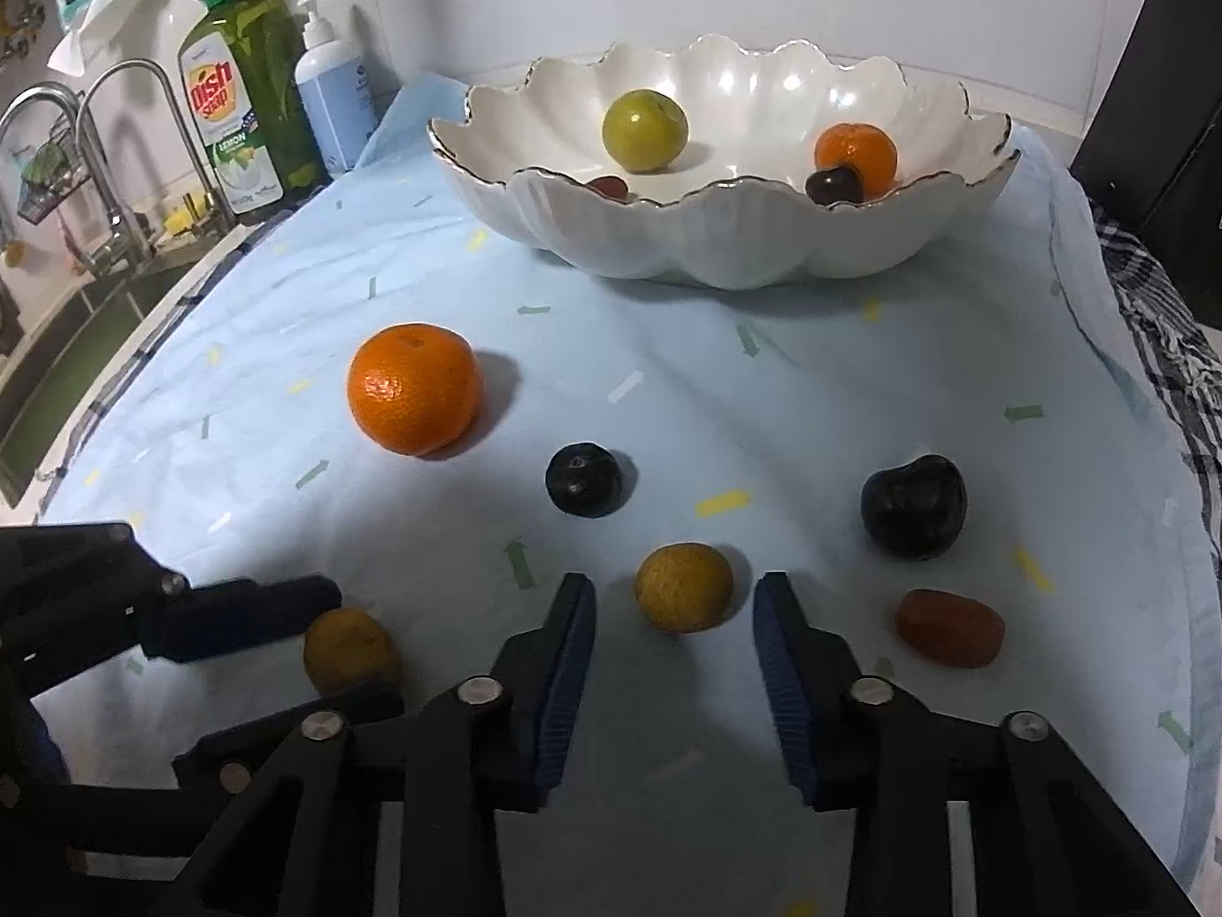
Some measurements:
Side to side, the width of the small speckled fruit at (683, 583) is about 23 millimeters.
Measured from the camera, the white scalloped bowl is 145 millimeters away.
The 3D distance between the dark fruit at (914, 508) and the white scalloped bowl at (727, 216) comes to 94 millimeters.
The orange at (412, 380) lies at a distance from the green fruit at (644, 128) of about 191 millimeters.
